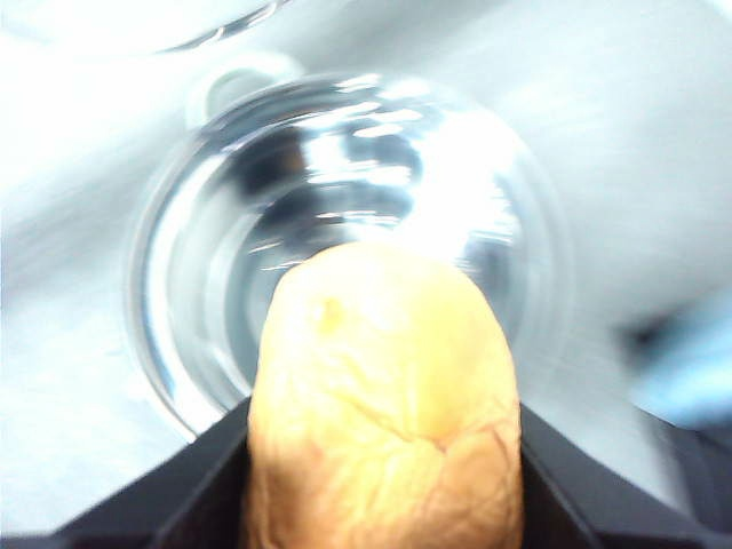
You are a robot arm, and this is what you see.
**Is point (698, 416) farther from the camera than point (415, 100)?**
Yes.

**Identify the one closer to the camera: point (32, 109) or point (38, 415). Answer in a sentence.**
Point (38, 415) is in front.

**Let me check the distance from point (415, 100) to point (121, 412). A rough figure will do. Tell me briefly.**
318 millimetres or so.

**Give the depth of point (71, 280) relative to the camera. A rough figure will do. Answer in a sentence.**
I'd estimate 426 millimetres.

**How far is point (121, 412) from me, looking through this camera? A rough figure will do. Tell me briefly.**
Roughly 402 millimetres from the viewpoint.

